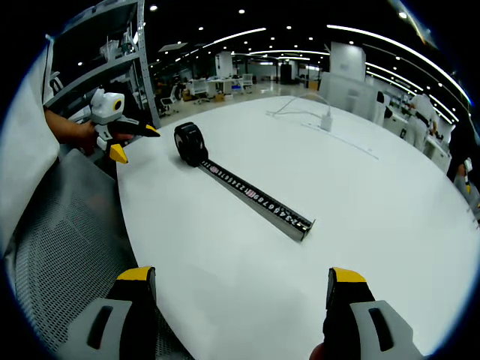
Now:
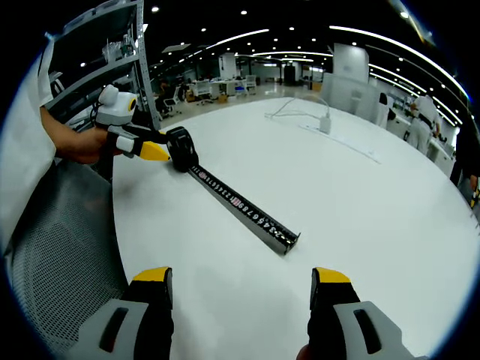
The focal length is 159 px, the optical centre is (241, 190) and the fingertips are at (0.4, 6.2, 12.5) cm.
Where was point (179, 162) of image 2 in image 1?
[190, 157]
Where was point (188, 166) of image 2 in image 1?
[199, 160]
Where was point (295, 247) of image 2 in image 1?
[311, 232]
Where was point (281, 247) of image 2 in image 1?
[298, 234]
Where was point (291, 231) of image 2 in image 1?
[306, 218]
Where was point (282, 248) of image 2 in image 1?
[299, 235]
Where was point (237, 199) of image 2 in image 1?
[252, 191]
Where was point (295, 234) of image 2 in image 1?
[310, 221]
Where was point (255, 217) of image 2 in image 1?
[271, 207]
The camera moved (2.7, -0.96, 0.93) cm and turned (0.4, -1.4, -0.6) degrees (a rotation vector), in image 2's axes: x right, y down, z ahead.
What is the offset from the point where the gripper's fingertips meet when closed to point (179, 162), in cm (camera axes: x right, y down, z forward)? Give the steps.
In image 1: (190, 157)
Lens distortion: small
Corrected for the turn = (190, 157) rotated by (-0.4, 1.4, 0.6) degrees = (195, 158)
Parallax in x = 195 - 179 = 16 px
Pixels from centre = 195 - 241 = -46 px
Depth = (focal length * move right - pixels from centre * move ahead) / parallax = (159 * 2.7 - (-46) * 0.93) / 16 = (429.3 - (-42.78)) / 16 = 472.08 / 16 = 29.5 cm
Right of the camera ~ -12.2 cm
Down from the camera ~ -5.6 cm
From the fingertips = (right, down, depth) - fingertips = (-12.2, -5.6, 29.5) - (0.4, 6.2, 12.5) = (-12.6, -11.8, 17.0) cm
Would closing now pinch that exact spot? no
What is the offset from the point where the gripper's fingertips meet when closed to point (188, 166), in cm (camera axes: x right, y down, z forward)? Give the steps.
In image 1: (199, 160)
Lens distortion: small
Corrected for the turn = (199, 160) rotated by (-0.4, 1.4, 0.6) degrees = (203, 161)
Parallax in x = 203 - 188 = 15 px
Pixels from centre = 203 - 241 = -38 px
Depth = (focal length * move right - pixels from centre * move ahead) / parallax = (159 * 2.7 - (-38) * 0.93) / 15 = (429.3 - (-35.34)) / 15 = 464.64 / 15 = 31.0 cm
Right of the camera ~ -10.7 cm
Down from the camera ~ -4.9 cm
From the fingertips = (right, down, depth) - fingertips = (-10.7, -4.9, 31.0) - (0.4, 6.2, 12.5) = (-11.1, -11.1, 18.5) cm
Would closing now pinch that exact spot? no
